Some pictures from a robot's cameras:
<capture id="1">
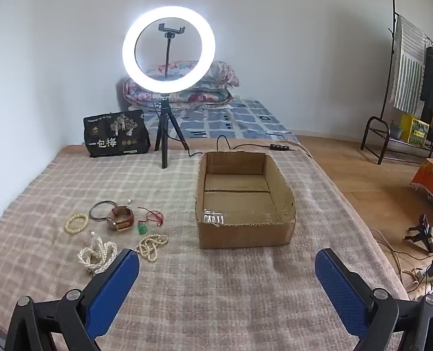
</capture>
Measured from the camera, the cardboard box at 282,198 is 41 centimetres away.
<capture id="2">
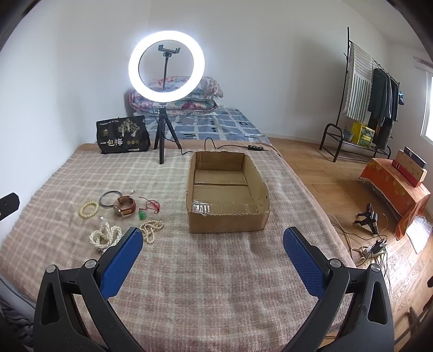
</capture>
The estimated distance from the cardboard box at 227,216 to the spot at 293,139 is 197 centimetres.
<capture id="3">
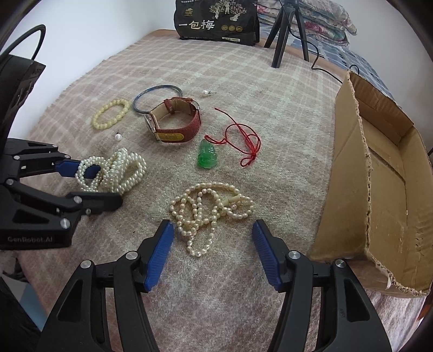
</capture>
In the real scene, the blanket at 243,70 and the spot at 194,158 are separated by 19 centimetres, point to point.
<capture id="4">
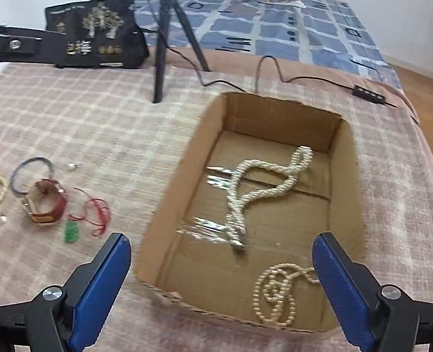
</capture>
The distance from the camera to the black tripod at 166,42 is 41 centimetres.
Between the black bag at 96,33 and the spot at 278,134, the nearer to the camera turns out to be the spot at 278,134.
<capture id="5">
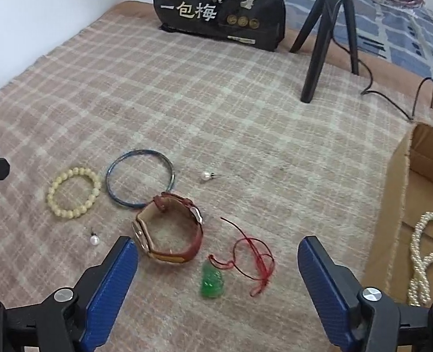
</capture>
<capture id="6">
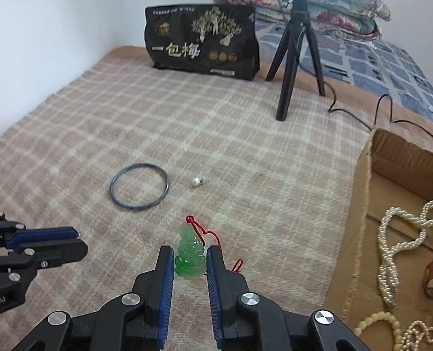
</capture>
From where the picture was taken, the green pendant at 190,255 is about 13 centimetres away.
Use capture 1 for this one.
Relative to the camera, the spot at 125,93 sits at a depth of 118 centimetres.
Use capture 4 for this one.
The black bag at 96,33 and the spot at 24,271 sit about 45 centimetres from each other.
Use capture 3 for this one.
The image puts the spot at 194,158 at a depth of 15 centimetres.
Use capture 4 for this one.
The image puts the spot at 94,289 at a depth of 8 centimetres.
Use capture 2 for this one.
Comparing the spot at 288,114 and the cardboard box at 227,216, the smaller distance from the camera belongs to the cardboard box at 227,216.
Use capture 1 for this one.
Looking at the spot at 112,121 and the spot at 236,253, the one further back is the spot at 112,121.
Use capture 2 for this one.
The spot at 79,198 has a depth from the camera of 37 centimetres.
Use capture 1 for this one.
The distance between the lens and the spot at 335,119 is 178 centimetres.
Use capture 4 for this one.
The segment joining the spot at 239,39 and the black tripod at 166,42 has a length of 32 centimetres.
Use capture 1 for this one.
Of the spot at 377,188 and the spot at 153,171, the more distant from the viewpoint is the spot at 377,188.
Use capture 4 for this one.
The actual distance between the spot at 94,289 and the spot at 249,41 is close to 70 centimetres.
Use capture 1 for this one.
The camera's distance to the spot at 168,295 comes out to 26 centimetres.
